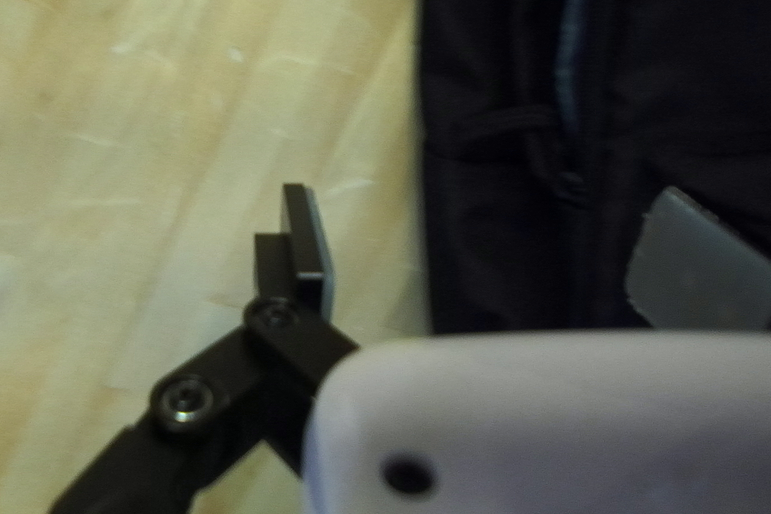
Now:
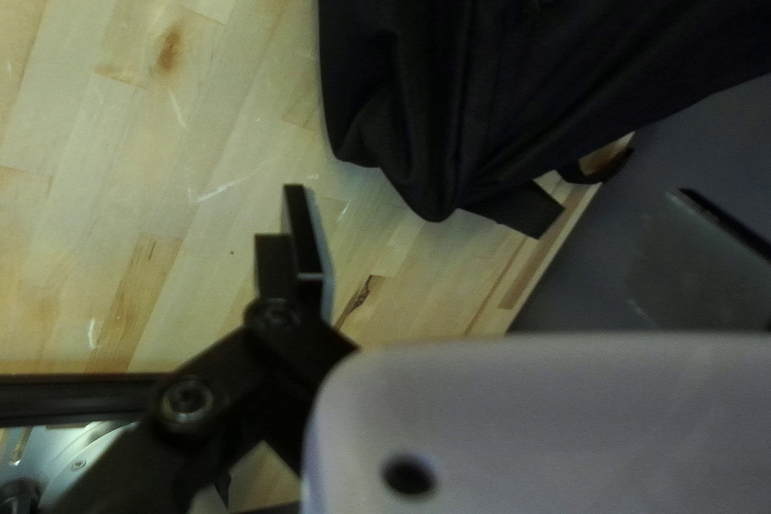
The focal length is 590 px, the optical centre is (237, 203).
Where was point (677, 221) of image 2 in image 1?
on the gripper
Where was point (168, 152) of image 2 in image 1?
hidden
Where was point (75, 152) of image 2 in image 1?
hidden
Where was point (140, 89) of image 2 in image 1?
hidden
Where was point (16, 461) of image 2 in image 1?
out of view
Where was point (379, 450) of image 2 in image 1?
on the gripper
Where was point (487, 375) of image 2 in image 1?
on the gripper
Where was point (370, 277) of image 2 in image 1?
hidden
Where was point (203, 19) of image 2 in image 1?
hidden
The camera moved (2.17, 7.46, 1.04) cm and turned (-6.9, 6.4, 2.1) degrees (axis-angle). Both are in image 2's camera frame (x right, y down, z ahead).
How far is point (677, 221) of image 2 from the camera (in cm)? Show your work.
Same point in image 1: it moves with the camera, so can't triangulate
Depth by eye ≈ 14.1 cm
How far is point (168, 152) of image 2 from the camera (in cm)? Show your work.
Same point in image 1: hidden, so can't triangulate
Depth by eye ≈ 31.1 cm
